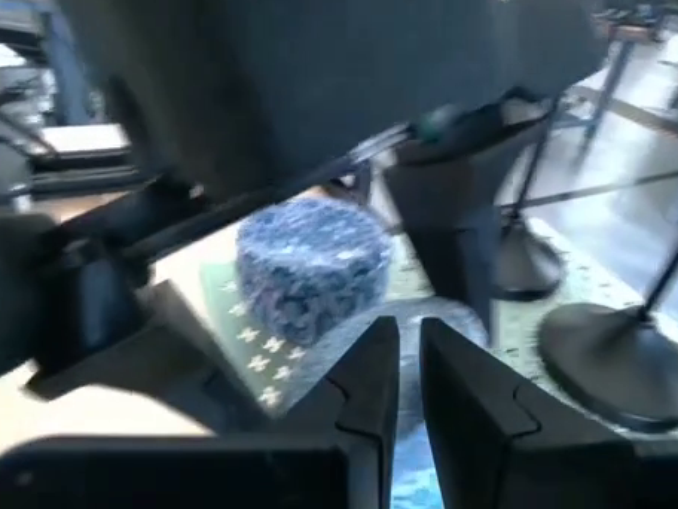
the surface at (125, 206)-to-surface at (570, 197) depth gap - 102.1 in
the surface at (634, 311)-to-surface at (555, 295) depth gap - 1.6 in
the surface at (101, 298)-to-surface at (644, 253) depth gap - 85.2 in
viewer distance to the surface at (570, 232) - 93.1 in
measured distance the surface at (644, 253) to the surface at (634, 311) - 97.5 in
